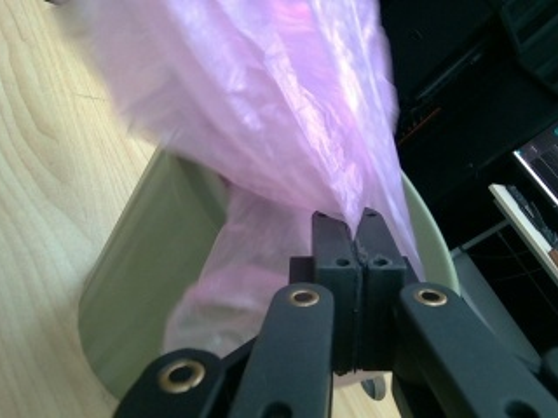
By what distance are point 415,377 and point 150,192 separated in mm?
157

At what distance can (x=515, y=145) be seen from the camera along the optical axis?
1.498m

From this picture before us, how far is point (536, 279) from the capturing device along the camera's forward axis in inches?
67.95

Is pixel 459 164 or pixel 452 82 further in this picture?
pixel 452 82

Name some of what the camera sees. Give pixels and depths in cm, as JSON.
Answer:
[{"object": "bag", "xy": [276, 96], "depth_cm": 11.9}, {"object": "bin", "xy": [143, 262], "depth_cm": 19.9}]

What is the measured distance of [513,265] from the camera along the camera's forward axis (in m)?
1.794

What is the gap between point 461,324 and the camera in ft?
0.195

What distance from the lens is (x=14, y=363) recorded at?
0.801ft

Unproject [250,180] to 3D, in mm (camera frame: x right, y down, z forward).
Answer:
(-9, -10, 129)

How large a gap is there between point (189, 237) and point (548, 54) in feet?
7.066

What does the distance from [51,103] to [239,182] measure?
1.107 feet

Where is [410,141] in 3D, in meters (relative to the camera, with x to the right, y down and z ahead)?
(0.710, -0.361, 1.979)

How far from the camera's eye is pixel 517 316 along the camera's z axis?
1786mm

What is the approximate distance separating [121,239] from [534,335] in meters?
2.103

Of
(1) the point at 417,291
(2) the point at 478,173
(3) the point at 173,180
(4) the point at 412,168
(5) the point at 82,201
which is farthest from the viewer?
(4) the point at 412,168

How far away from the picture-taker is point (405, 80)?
1467 mm

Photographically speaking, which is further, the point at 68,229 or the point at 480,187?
the point at 480,187

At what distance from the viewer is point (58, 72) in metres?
0.413
